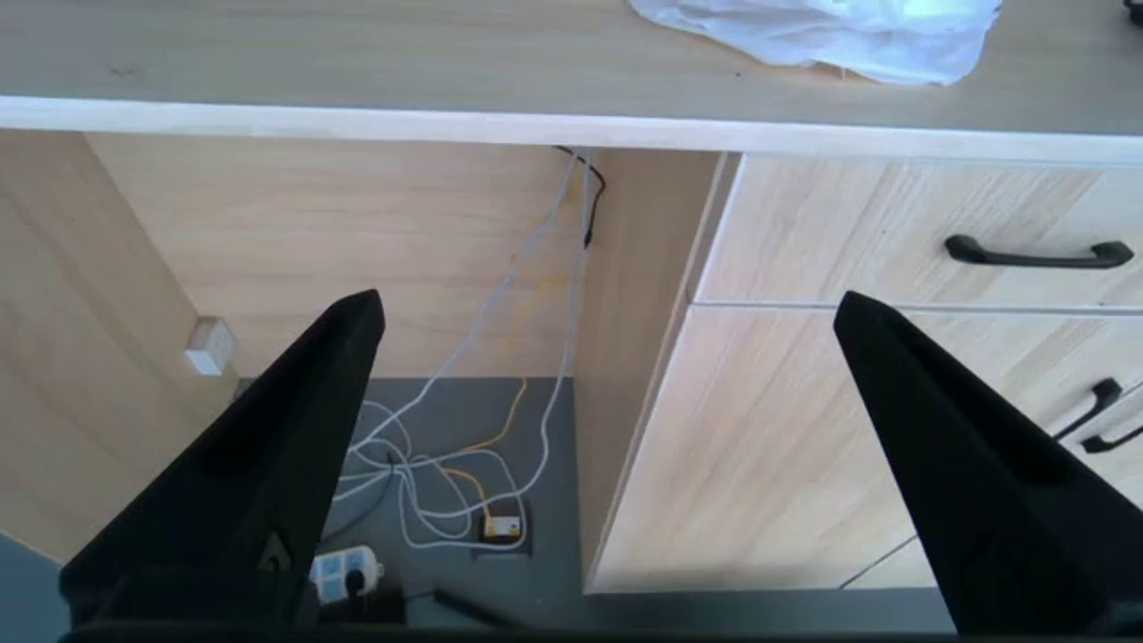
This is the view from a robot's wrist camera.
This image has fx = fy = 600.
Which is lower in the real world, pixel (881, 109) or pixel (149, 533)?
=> pixel (881, 109)
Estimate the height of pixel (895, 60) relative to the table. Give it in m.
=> roughly 0.018 m
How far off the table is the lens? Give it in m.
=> roughly 0.175 m
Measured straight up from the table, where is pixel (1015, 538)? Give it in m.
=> roughly 0.100 m
